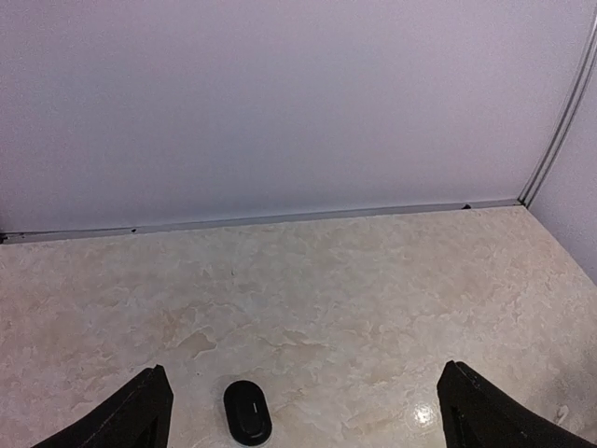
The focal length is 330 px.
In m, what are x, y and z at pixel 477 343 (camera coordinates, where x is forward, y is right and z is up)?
(0.379, 0.238, -0.160)

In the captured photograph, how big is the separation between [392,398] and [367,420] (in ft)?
0.129

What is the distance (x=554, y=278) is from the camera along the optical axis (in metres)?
0.503

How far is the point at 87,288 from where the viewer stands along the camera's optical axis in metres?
0.360

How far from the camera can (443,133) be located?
54.2 cm

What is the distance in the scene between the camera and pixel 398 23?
39.2 centimetres

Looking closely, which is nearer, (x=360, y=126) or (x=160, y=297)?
(x=160, y=297)

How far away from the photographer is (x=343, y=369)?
1.111 ft

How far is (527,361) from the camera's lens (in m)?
0.358

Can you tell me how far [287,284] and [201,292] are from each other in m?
0.111

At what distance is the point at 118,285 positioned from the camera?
0.376 metres

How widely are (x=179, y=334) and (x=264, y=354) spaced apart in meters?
0.098

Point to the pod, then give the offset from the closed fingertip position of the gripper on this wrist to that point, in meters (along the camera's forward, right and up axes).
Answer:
[246,412], offset (0.171, -0.049, -0.120)

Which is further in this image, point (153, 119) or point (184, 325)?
point (153, 119)

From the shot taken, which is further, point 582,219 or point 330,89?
point 582,219

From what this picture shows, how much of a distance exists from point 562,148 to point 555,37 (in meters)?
0.294

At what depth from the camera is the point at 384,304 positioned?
418 millimetres

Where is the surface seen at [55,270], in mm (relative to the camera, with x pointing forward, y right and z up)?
(369, -340, -63)
